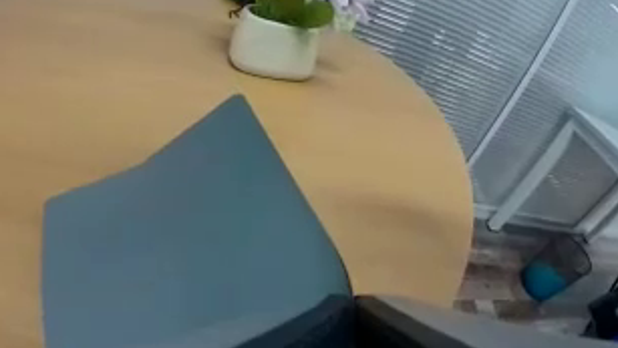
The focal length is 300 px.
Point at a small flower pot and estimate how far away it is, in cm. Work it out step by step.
Location: (270, 49)
Opposite edges: (231, 36), (315, 60)
Apparent size = sqrt((315 - 231)**2 + (60 - 36)**2) = 87 px
True size ~ 11.9 cm
Depth = focal length * true size / apparent size = 300 * 11.9 / 87 = 41.0 cm
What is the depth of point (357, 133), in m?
0.372
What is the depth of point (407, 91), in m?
0.551
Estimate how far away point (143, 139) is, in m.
0.242
